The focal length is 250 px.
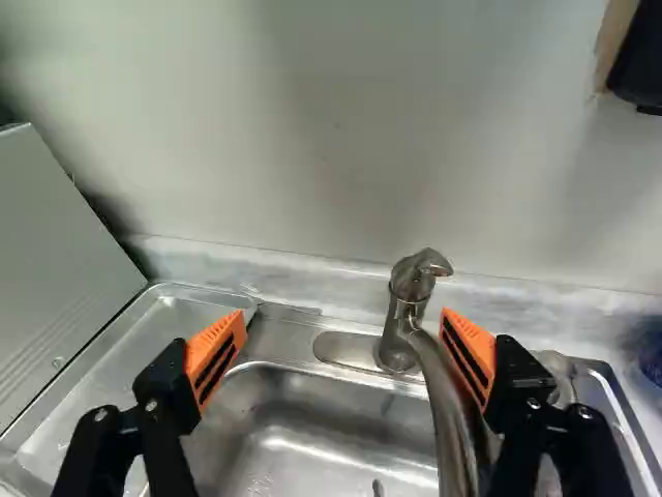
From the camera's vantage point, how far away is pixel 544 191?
27.9 centimetres

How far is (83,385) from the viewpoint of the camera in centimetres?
36.6

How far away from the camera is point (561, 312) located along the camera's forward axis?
13.97 inches

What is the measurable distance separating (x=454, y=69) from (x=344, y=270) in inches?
11.12

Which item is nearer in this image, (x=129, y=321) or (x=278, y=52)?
(x=278, y=52)

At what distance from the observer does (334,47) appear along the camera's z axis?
0.236 meters

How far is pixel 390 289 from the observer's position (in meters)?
0.283

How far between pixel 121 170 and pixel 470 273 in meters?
0.575

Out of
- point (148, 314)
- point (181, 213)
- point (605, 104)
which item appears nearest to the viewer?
point (605, 104)

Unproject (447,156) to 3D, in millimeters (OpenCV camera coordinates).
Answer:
(121, -115, 278)

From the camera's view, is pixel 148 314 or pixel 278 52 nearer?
pixel 278 52

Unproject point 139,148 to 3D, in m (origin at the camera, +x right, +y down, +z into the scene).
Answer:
(-0.295, -0.162, 0.358)

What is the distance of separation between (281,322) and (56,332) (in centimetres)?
31.9

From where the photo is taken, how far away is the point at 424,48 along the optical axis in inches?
8.75

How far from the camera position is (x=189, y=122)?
12.47 inches

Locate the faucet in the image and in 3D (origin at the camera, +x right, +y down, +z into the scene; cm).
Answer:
(398, 326), at (6.8, 7.9, 28.8)

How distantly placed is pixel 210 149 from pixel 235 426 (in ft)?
1.400

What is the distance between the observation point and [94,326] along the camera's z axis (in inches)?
15.54
